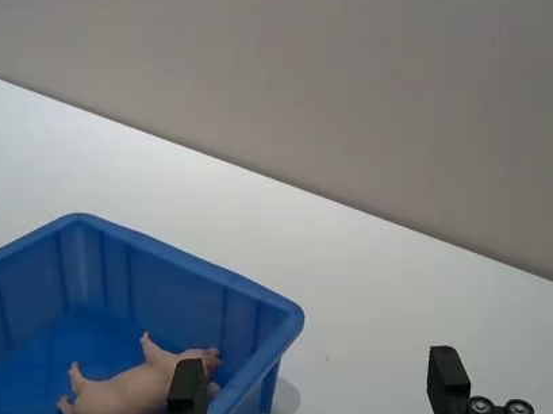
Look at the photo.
[request] So is the point at (530, 307) further from the camera than 20 cm, would you say?
A: No
B: Yes
[reply] B: Yes
[request] So is the box seen at (264, 311) further from the camera than 10 cm, would you say?
A: Yes
B: No
[reply] A: Yes
[request] So is the white worktop seen at (440, 301) further from the camera than 20 cm, would you say?
A: No
B: Yes
[reply] B: Yes
[request] So is the point at (394, 31) further from the camera than 78 cm, would you say?
A: Yes
B: No
[reply] B: No
